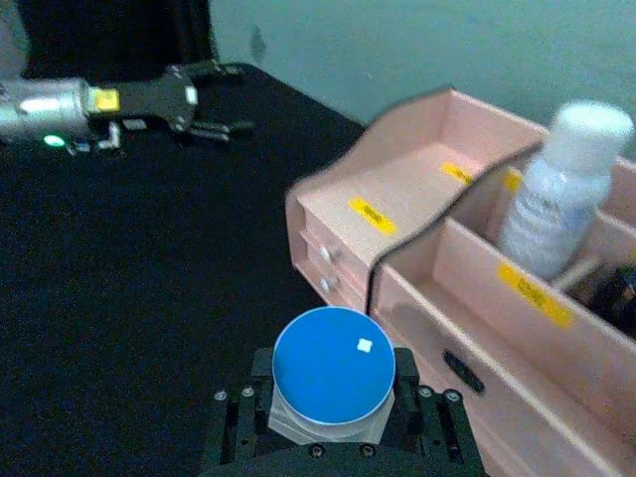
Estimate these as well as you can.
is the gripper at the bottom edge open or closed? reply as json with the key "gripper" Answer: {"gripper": "closed around an object"}
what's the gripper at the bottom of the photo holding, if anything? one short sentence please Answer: it's holding a whitish container with a round blue top.
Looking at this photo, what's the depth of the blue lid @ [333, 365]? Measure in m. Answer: Along the camera's viewing axis, the blue lid @ [333, 365] is 0.147 meters out.
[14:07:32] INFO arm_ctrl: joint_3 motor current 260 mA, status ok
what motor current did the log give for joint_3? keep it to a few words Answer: 260 mA
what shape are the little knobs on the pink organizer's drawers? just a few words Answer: small and round
